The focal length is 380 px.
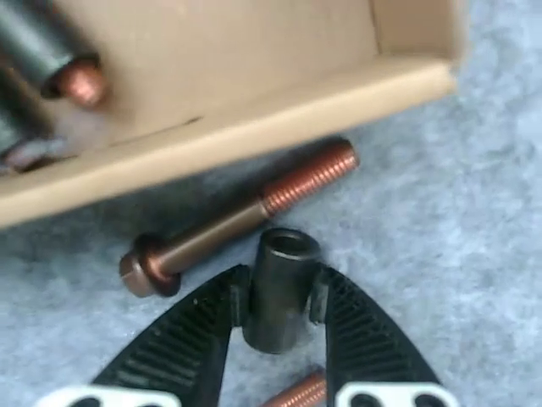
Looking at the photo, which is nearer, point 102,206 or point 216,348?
point 216,348

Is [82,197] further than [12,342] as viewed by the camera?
No

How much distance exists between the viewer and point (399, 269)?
0.12m

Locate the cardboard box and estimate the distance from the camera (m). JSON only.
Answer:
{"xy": [255, 127], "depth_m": 0.056}

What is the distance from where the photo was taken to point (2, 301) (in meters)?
0.13

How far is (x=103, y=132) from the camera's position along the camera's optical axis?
0.11 m

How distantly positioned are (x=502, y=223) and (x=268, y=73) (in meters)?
0.08

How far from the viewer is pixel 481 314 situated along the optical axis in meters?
0.12

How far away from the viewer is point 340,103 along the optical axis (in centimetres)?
5.4

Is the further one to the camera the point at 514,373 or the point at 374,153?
the point at 514,373

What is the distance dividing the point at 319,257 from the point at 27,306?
102 mm

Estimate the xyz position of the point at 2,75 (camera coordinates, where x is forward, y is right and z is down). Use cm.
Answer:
(9.7, -7.1, -3.3)

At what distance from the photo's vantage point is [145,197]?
11.6 cm

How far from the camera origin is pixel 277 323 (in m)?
0.11

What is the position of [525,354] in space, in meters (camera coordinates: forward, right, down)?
(0.126, 0.081, 0.050)

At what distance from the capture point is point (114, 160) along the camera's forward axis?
65mm

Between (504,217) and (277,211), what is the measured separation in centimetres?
6.5

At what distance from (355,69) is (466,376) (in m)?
0.11

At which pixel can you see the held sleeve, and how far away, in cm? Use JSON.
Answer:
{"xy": [285, 249], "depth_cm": 10.5}
